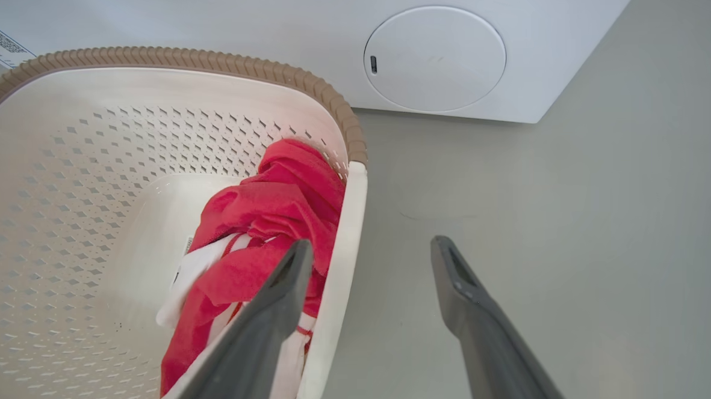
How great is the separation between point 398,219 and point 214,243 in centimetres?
16.7

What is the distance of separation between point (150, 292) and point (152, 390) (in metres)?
0.09

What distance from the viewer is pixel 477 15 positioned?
0.521 ft

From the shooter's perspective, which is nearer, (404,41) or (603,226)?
(404,41)

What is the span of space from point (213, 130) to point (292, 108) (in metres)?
0.09

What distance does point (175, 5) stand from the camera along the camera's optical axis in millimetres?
197

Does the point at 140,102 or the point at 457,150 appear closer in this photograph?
the point at 140,102

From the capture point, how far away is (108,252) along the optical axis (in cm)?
28.3

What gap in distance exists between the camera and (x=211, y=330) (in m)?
0.21

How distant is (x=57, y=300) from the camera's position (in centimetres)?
24.7

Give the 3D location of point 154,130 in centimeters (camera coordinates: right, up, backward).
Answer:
(-16.9, 5.9, -25.0)

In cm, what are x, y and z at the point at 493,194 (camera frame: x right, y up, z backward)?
(13.9, 0.5, -29.2)

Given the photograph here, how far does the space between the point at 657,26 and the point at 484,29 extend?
0.35m

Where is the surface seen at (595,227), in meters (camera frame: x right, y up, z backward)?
(0.228, -0.027, -0.267)

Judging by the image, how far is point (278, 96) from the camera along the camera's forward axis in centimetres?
19.1

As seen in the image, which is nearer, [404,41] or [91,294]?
[404,41]

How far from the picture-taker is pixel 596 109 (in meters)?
0.30

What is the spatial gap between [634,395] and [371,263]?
24.3 cm

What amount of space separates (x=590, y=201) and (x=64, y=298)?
48.9 cm

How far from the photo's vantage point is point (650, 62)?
31.2 centimetres

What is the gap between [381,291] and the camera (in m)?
0.28
